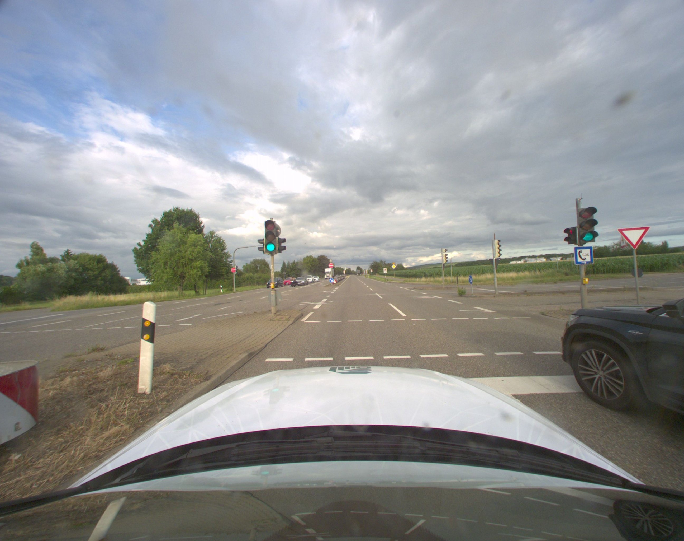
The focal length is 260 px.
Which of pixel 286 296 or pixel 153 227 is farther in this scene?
pixel 153 227

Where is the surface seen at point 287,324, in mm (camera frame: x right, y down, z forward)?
(-1837, 1691, 7957)

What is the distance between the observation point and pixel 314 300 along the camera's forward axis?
1544cm

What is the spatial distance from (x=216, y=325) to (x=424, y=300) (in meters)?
10.7

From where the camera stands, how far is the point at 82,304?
71.0 feet

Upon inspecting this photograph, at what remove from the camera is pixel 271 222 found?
9.13 m

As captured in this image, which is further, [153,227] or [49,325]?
[153,227]

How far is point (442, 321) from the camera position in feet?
26.2

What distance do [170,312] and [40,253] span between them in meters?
90.2

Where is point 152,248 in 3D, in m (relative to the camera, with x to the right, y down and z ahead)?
(-25.07, -2.58, 33.00)

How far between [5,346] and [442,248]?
1010 inches

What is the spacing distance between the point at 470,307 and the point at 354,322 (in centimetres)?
613

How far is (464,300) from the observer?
46.9ft

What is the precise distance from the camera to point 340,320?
27.8ft

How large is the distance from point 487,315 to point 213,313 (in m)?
11.3

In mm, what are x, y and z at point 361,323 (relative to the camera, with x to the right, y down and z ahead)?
(444, 1657, 7891)

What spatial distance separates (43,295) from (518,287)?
100647 mm

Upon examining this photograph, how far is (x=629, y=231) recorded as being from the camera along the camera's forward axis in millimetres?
8820

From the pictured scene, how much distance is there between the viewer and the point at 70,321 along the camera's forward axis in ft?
41.4

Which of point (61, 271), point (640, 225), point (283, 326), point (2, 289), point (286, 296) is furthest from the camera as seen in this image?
point (61, 271)

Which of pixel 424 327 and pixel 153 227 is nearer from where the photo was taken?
pixel 424 327

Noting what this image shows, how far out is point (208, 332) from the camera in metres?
7.20

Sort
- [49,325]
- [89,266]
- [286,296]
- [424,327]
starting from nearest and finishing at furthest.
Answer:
[424,327] → [49,325] → [286,296] → [89,266]
